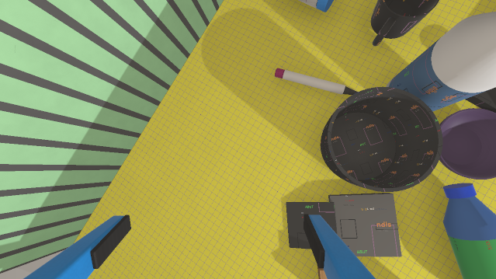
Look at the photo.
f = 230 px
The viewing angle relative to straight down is 12 degrees.
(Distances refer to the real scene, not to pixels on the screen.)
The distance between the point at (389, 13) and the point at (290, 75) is 152 millimeters.
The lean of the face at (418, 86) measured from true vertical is 0 degrees.
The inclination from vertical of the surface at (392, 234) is 90 degrees.
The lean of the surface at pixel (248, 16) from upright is 90 degrees.
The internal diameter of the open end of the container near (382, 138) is 111 millimeters.
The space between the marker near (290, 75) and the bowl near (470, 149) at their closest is 102 millimeters.
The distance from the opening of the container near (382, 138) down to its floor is 92 millimeters.
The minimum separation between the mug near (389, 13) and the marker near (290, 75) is 67 millimeters.
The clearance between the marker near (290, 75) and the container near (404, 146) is 20 millimeters.
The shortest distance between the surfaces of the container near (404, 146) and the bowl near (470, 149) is 28 millimeters.
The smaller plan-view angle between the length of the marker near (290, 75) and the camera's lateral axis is 19 degrees.
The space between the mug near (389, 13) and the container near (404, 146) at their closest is 86 millimeters.
